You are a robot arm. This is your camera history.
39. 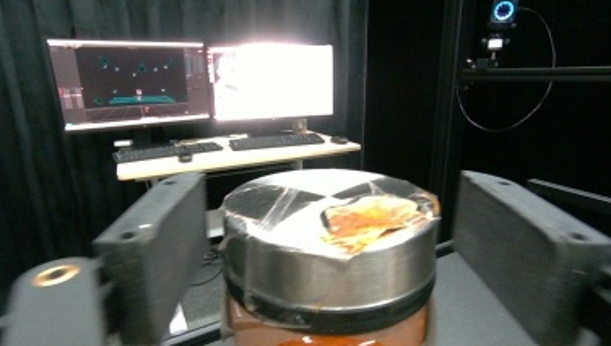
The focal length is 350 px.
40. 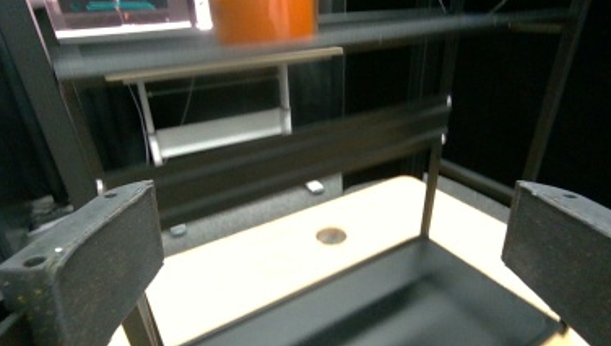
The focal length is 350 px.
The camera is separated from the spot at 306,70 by seven feet.
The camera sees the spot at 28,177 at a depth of six feet.
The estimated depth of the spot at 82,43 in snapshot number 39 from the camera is five feet.
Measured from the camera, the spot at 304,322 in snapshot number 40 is one foot away.
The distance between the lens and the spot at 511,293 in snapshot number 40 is one foot.
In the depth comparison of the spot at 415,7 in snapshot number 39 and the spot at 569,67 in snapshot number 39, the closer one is the spot at 569,67 in snapshot number 39.
